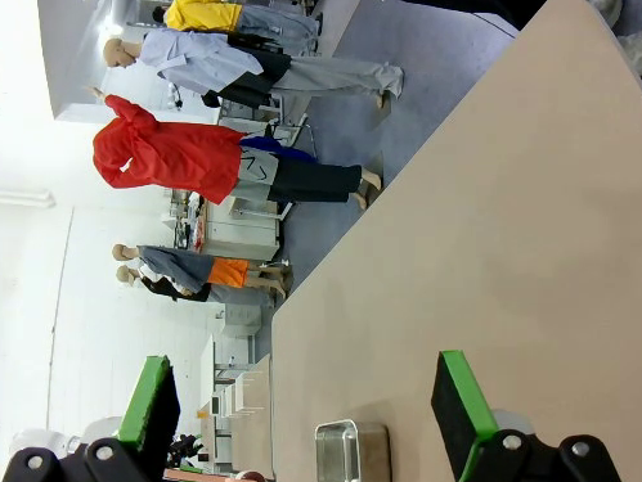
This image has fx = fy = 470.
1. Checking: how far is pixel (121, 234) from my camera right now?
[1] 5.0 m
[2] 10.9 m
[1] 5.0 m
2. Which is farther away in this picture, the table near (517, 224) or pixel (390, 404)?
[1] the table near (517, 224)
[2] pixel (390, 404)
[2] pixel (390, 404)
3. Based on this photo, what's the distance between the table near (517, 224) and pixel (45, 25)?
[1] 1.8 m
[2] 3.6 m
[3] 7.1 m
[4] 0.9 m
[2] 3.6 m
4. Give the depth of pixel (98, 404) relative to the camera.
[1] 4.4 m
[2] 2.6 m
[1] 4.4 m
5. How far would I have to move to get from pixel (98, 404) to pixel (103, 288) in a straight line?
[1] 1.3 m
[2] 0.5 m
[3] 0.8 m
[1] 1.3 m
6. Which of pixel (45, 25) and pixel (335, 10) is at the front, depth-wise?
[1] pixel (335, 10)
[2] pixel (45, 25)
[2] pixel (45, 25)
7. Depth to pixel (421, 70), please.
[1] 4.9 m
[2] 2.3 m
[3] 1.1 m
[2] 2.3 m
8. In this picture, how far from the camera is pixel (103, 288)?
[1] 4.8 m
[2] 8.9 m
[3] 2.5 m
[1] 4.8 m
